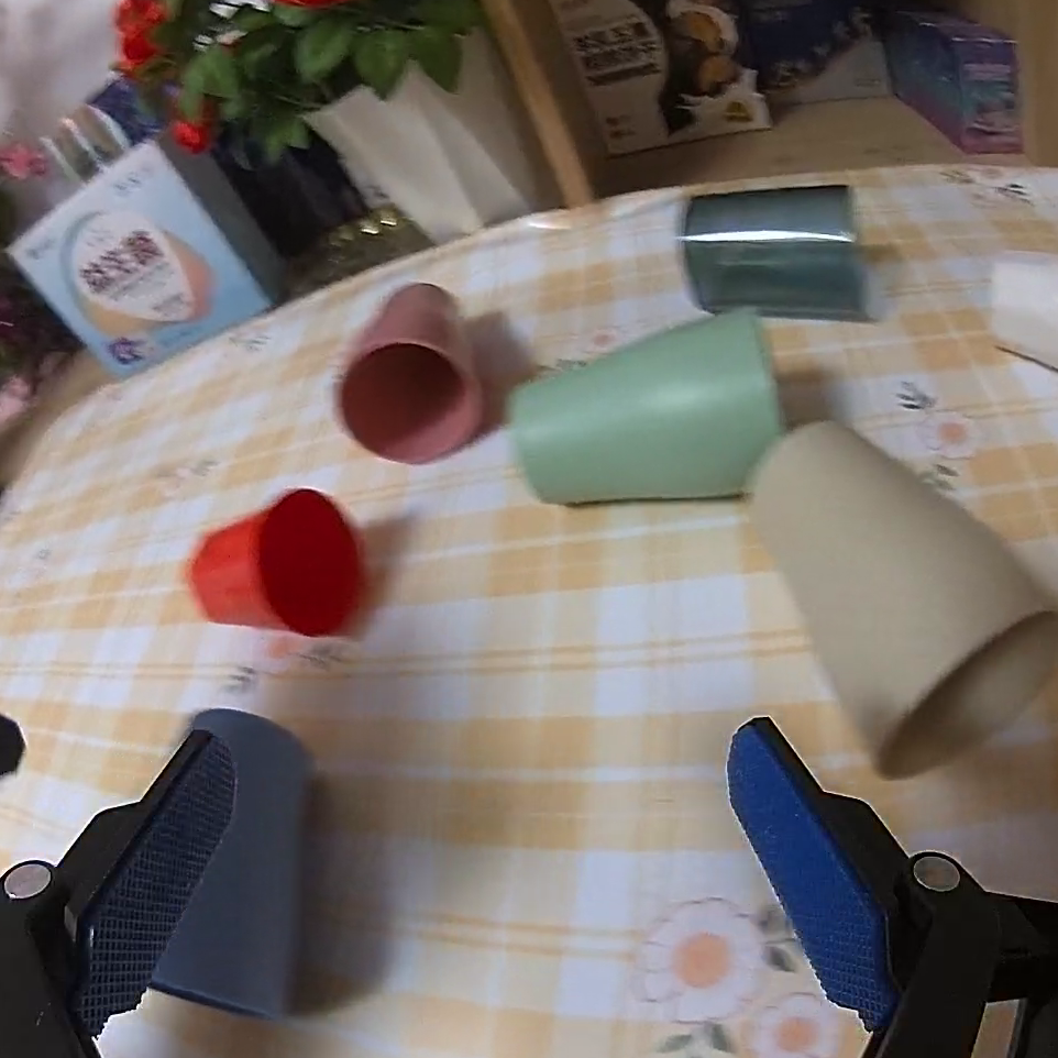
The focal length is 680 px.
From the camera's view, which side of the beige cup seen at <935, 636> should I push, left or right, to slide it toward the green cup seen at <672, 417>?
right
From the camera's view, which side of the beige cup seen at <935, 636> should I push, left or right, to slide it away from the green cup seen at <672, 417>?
left
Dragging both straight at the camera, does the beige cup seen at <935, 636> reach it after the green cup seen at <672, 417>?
no
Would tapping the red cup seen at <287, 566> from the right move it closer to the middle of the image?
no
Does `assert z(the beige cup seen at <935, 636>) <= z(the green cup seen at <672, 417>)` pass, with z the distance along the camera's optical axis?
yes
